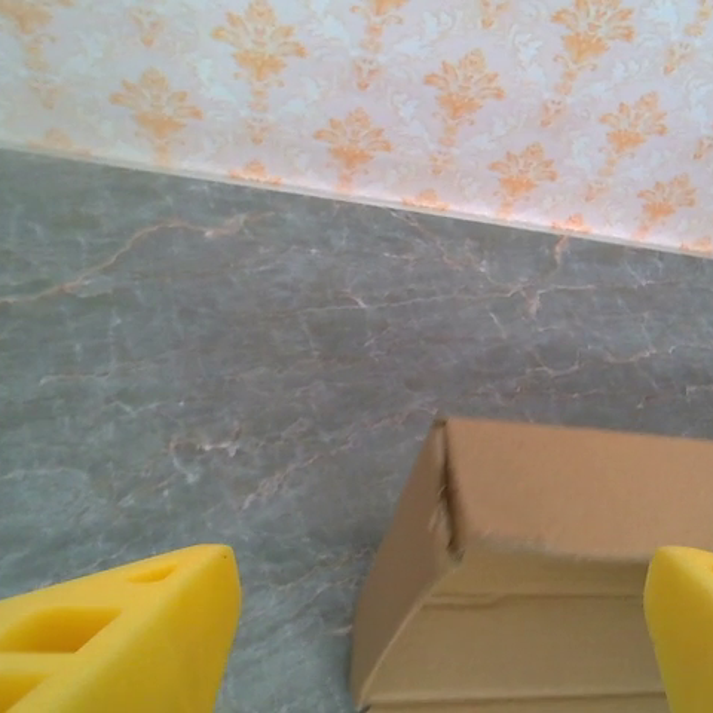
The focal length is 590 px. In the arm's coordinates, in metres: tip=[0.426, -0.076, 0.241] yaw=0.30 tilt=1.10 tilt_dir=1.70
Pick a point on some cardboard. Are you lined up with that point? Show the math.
Cardboard: pixel (562, 550)
Going straight down, the gripper lands at: (296, 703)
Gap right in the picture ≈ 0.059 m
Gap up in the picture ≈ 0.028 m
Picture right, in the arm's axes = (cos(yaw), sin(yaw)) = (cos(0.30), sin(0.30)) = (0.955, 0.296)
Picture up, in the arm's axes = (-sin(yaw), cos(yaw)) = (-0.296, 0.955)
Move = gap right × picture right + gap up × picture up = 0.059 × (0.955, 0.296) + 0.028 × (-0.296, 0.955) = (0.048, 0.044) m
Goal = tip + move = (0.426, -0.076) + (0.048, 0.044) = (0.474, -0.032) m
Distance to move = √(0.048² + 0.044²) = 0.065 m
Lined up (within 0.02 m)? 0.065 ≥ 0.02, so no
